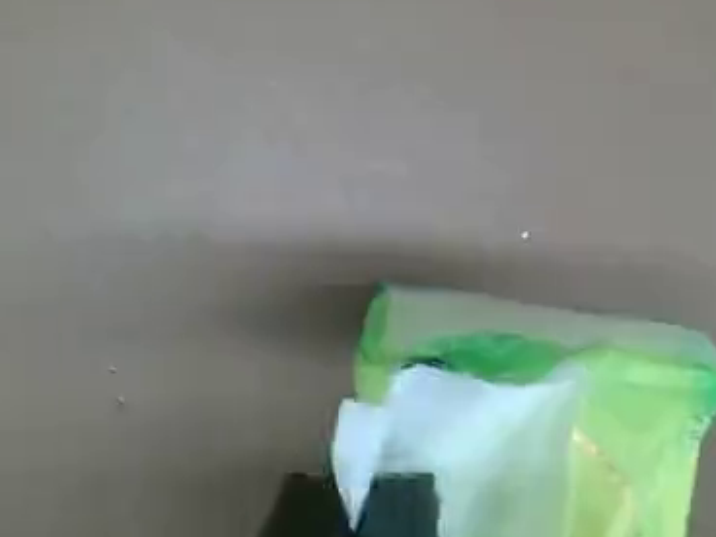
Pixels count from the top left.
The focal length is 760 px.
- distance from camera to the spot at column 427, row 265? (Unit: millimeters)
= 238
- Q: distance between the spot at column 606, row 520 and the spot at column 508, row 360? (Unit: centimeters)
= 4.3
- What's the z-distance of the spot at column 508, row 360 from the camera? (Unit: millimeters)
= 175
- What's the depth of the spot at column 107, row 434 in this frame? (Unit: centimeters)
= 23.8
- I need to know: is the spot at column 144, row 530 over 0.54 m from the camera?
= no
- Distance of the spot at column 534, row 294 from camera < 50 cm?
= yes
